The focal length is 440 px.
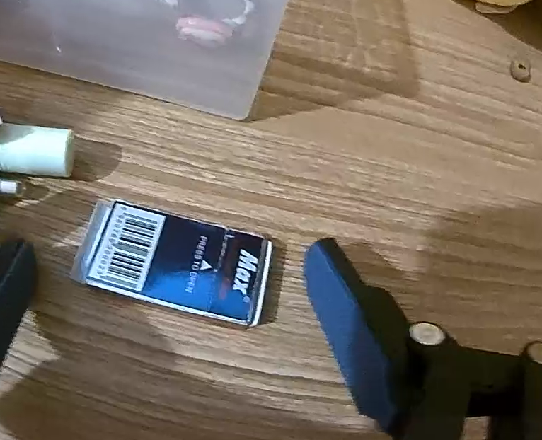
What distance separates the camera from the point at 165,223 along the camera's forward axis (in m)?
0.124

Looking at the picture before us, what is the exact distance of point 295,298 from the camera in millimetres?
132

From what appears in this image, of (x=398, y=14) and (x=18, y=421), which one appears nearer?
(x=18, y=421)

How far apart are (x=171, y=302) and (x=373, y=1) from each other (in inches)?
7.80

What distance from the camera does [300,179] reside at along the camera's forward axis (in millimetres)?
152

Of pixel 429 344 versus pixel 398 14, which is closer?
pixel 429 344

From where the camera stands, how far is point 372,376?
3.23 inches

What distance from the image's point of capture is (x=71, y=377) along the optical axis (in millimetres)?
104

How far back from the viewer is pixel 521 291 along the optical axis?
6.01 inches

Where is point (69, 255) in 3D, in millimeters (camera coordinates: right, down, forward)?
(-58, 12, 119)

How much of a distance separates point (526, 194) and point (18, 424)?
0.209 meters

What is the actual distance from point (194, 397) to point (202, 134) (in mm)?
89

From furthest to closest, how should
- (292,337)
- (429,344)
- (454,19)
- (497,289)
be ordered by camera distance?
(454,19), (497,289), (292,337), (429,344)

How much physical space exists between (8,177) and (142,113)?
0.176 feet

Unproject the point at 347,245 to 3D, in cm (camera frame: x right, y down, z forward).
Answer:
(2.6, 0.9, 14.4)

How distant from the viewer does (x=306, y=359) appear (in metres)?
0.124

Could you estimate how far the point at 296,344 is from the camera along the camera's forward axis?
125 millimetres

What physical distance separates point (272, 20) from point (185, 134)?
0.053 metres

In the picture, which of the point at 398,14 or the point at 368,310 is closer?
the point at 368,310

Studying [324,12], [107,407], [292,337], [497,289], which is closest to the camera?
[107,407]

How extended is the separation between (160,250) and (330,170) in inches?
2.73

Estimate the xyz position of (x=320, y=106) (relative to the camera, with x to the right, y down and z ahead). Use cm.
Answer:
(2.1, -4.4, 17.1)

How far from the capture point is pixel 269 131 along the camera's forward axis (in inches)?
6.25
